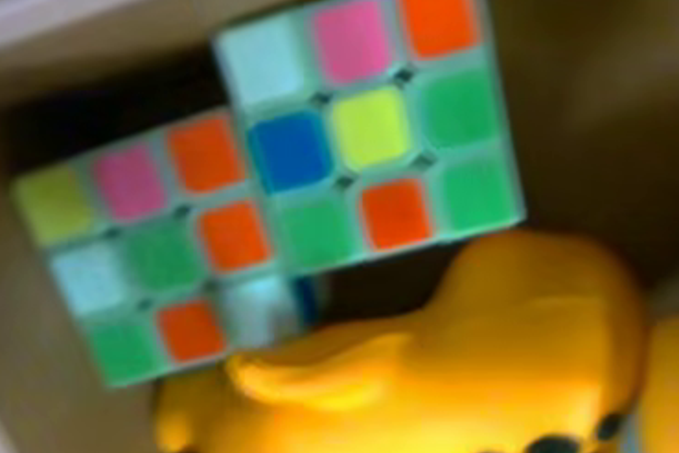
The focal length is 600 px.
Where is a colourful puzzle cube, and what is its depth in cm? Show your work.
Pixel: (361, 80)
Edge pixels: (247, 151), (500, 91)
Size in pixels = √((500 − 247)² + (151 − 91)²) = 260 px
Real size ≈ 5.8 cm
Distance from the camera = focal length × real size ÷ size in pixels = 600 × 5.8 ÷ 260 = 13.4 cm
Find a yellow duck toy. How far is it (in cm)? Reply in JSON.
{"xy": [345, 424], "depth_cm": 15.0}
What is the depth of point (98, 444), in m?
0.14
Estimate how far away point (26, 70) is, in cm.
11.4
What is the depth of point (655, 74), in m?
0.18
